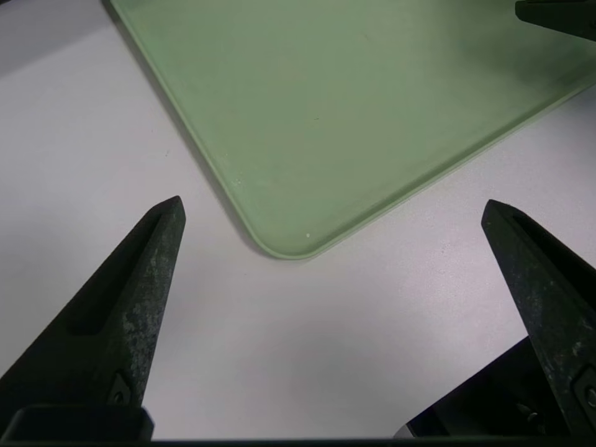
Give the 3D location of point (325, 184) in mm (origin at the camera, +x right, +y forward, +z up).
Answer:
(21, 303, 30)

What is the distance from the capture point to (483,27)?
1.085 ft

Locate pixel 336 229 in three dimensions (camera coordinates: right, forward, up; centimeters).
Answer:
(2.9, 30.0, -0.4)

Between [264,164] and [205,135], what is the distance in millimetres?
49

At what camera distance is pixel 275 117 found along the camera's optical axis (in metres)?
0.305

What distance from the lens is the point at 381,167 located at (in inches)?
12.15

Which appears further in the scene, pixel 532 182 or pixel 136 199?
pixel 532 182

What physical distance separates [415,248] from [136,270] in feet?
0.815

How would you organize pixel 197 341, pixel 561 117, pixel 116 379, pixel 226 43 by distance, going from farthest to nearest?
pixel 561 117 > pixel 226 43 > pixel 197 341 > pixel 116 379

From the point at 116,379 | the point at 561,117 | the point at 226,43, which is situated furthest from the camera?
the point at 561,117

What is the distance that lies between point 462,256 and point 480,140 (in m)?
0.095

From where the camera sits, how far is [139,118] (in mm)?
296

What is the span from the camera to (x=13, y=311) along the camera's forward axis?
0.273m

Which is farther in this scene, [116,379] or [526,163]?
[526,163]

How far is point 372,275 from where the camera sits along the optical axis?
0.299m

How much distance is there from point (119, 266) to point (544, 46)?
0.384m

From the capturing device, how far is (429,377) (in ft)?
0.969

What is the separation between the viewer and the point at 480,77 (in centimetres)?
32.5

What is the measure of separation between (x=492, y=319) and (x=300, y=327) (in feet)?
0.490

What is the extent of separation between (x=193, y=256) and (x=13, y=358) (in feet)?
0.447

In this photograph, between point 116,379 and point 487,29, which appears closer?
point 116,379

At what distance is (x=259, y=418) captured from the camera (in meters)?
0.280

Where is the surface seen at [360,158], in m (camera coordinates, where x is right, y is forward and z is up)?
(0.048, 0.308, 0.050)
